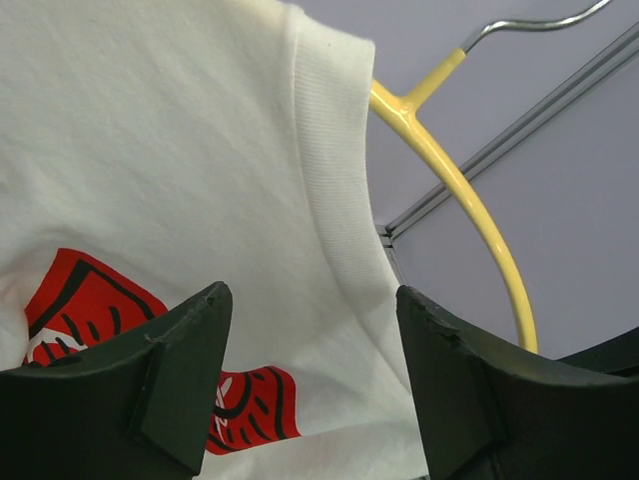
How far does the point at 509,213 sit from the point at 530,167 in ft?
0.29

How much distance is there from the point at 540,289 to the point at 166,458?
2.345 feet

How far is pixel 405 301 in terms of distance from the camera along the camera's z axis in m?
0.14

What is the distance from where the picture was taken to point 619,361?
19.9 cm

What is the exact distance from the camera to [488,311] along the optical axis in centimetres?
74.3

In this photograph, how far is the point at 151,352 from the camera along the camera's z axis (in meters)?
0.08

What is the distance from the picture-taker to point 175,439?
0.10m

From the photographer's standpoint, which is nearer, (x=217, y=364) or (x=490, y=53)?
(x=217, y=364)

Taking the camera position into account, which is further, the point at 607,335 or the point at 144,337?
the point at 607,335

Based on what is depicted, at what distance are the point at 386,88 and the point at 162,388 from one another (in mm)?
521

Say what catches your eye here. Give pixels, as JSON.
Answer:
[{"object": "hanger", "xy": [469, 190]}, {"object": "t-shirt", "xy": [180, 150]}]

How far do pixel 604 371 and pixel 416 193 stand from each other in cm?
64.5

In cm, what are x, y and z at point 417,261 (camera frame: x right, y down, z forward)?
(21.9, 4.0, 87.9)

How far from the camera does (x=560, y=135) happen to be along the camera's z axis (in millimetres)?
652

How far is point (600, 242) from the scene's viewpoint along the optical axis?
0.60 meters

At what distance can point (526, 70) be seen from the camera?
1.905 feet

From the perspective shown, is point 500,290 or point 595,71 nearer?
point 595,71

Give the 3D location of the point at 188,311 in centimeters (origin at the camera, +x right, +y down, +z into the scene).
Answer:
(-3.8, 2.0, 11.2)
